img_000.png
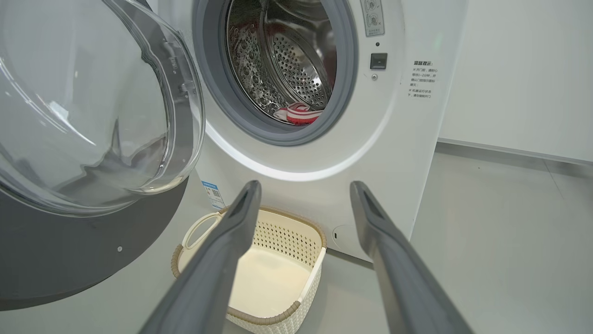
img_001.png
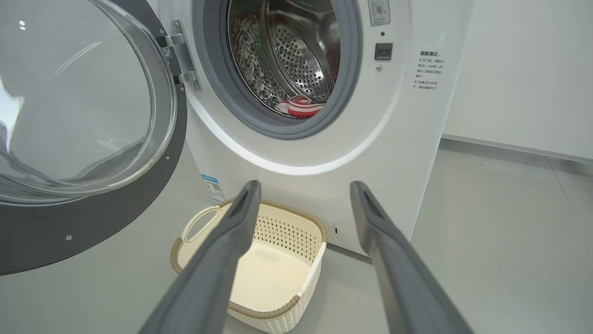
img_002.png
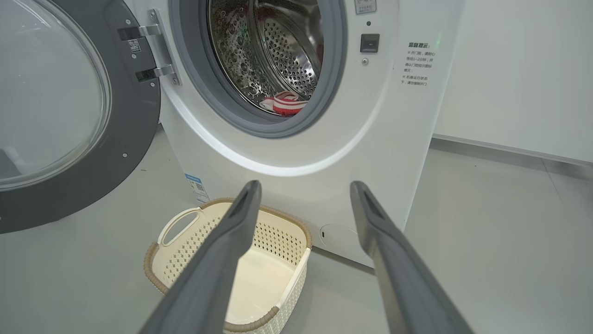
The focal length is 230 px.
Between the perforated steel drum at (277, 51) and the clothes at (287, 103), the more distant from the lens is the perforated steel drum.
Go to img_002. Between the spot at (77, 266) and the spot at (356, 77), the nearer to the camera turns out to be the spot at (356, 77).
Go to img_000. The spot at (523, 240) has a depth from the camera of 58.5 centimeters.
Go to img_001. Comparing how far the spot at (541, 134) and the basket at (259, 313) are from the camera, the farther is the spot at (541, 134).
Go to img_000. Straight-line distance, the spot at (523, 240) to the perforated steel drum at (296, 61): 83.9 centimeters.
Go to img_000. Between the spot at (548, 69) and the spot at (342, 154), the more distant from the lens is the spot at (548, 69).
